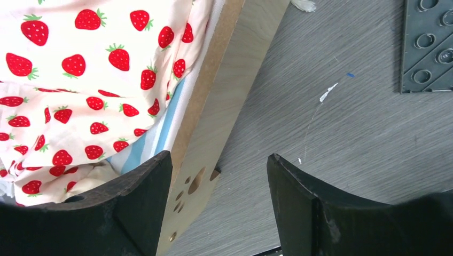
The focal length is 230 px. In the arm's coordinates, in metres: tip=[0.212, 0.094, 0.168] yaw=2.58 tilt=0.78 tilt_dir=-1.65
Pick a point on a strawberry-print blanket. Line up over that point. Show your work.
Strawberry-print blanket: pixel (99, 55)
Spot straight below the gripper: (273, 121)
Gap right in the image ≈ -0.101 m
Gap up in the image ≈ 0.069 m
Image right, in the arm's axes = (cos(yaw), sin(yaw)) = (cos(2.58), sin(2.58)) = (-0.846, 0.533)
Image up, in the arm's axes = (-sin(yaw), cos(yaw)) = (-0.533, -0.846)
Move = gap right * image right + gap up * image up = -0.101 * (-0.846, 0.533) + 0.069 * (-0.533, -0.846) = (0.049, -0.112) m
Target = tip + move = (0.212, 0.094) + (0.049, -0.112) = (0.261, -0.018) m
Length of the move = sqrt(0.049^2 + (-0.112)^2) = 0.122 m
Lined up to begin with (within 0.02 m)? 0.122 >= 0.02, so no
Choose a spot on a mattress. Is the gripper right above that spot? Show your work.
Mattress: pixel (156, 141)
Spot straight below the gripper: (273, 121)
Gap right in the image ≈ -0.097 m
Gap up in the image ≈ -0.011 m
Image right, in the arm's axes = (cos(yaw), sin(yaw)) = (cos(2.58), sin(2.58)) = (-0.846, 0.533)
Image up, in the arm's axes = (-sin(yaw), cos(yaw)) = (-0.533, -0.846)
Move = gap right * image right + gap up * image up = -0.097 * (-0.846, 0.533) + (-0.011) * (-0.533, -0.846) = (0.088, -0.042) m
Target = tip + move = (0.212, 0.094) + (0.088, -0.042) = (0.300, 0.052) m
Length of the move = sqrt(0.088^2 + (-0.042)^2) = 0.098 m
Lined up (within 0.02 m)? 0.098 >= 0.02, so no
